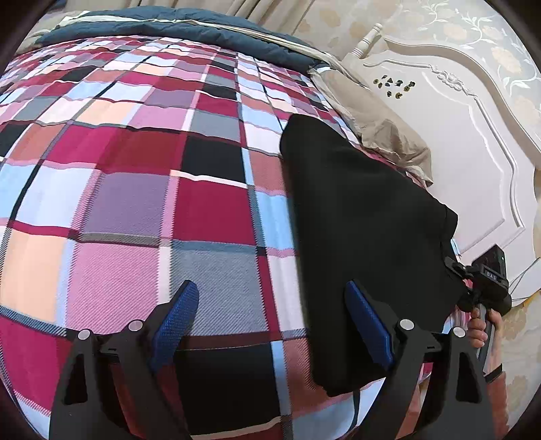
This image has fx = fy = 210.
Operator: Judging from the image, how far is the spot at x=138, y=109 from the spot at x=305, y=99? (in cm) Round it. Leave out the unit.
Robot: 44
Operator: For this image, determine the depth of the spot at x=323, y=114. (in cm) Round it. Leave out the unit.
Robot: 45
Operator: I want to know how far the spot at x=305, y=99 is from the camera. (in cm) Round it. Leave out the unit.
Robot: 47
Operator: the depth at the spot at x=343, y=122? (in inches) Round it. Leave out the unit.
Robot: 20
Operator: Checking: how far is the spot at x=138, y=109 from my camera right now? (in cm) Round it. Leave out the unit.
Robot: 17
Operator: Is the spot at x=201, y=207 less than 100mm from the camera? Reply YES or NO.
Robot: NO.
